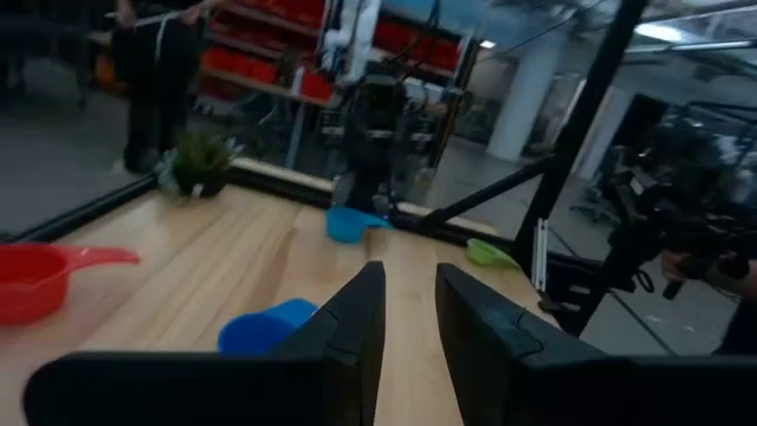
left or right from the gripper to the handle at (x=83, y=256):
left
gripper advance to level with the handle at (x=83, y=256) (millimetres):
260
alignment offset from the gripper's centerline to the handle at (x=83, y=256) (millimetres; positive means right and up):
[-321, -117]
